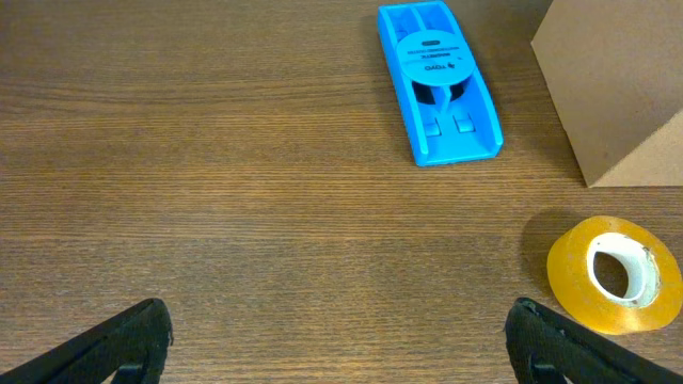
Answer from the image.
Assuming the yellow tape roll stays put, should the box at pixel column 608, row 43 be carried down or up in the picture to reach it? down
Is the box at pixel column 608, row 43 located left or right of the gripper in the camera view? right
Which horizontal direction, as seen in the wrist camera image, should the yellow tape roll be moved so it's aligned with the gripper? left
